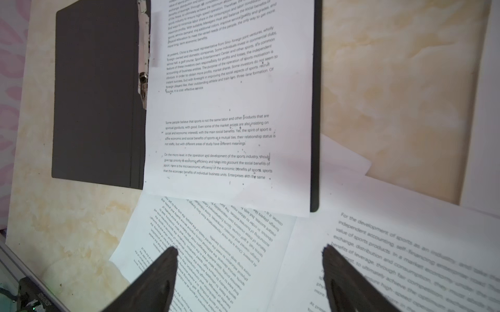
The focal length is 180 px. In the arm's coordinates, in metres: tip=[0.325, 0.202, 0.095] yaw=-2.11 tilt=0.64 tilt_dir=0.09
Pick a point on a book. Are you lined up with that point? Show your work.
Book: at (233, 113)
Going straight down, the gripper lands at: (279, 215)
Gap right in the image ≈ -0.050 m
Gap up in the image ≈ 0.098 m
Image right, in the arm's axes = (cos(yaw), sin(yaw)) = (cos(-2.11), sin(-2.11)) = (-0.513, -0.858)
Image up, in the arm's axes = (-sin(yaw), cos(yaw)) = (0.858, -0.513)
Move = gap right · image right + gap up · image up = -0.050 · (-0.513, -0.858) + 0.098 · (0.858, -0.513) = (0.110, -0.007) m
Target = tip + move = (0.325, 0.202) + (0.110, -0.007) = (0.435, 0.195) m
Distance to move = √(0.110² + (-0.007)²) = 0.110 m
Lined up (within 0.02 m)? 0.110 ≥ 0.02, so no
